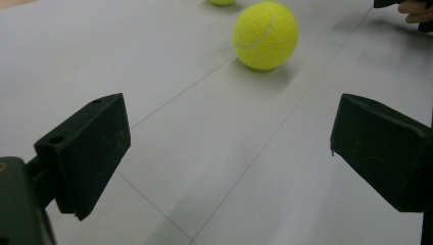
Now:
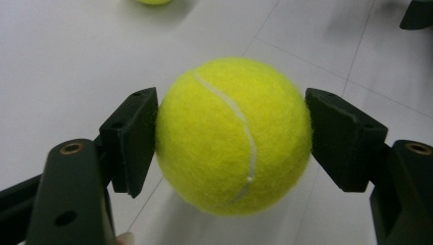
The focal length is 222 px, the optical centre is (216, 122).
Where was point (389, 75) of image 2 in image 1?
[372, 48]
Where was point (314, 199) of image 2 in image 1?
[314, 86]
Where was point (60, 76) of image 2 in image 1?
[166, 24]
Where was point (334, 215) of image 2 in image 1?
[327, 93]
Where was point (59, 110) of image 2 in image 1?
[166, 35]
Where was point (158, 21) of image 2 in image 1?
[222, 12]
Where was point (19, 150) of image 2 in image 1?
[145, 45]
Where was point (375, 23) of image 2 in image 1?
[364, 28]
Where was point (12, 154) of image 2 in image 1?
[141, 46]
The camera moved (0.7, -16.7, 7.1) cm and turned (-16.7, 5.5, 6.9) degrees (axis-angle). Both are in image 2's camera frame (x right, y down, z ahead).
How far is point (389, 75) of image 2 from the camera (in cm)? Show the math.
Match in image 1: (372, 48)
Lens distortion: small
Without the rotation = (372, 48) rotated by (16.7, -5.5, -6.9) degrees = (350, -46)
Shift in y = -46 - 75 = -121 px
Pixels from centre = -46 - 122 = -168 px
Depth = (focal length · move down - pixels from centre · move ahead) / shift = (222 · (-16.7) - (-168) · 7.1) / (-121) = (-3707.4 - (-1192.8)) / (-121) = -2514.6 / (-121) = 20.8 cm
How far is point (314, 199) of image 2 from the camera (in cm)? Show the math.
Match in image 1: (314, 86)
Lens distortion: small
Without the rotation = (314, 86) rotated by (16.7, -5.5, -6.9) degrees = (289, 6)
Shift in y = 6 - 199 = -193 px
Pixels from centre = 6 - 122 = -116 px
Depth = (focal length · move down - pixels from centre · move ahead) / shift = (222 · (-16.7) - (-116) · 7.1) / (-193) = (-3707.4 - (-823.6)) / (-193) = -2883.8 / (-193) = 14.9 cm
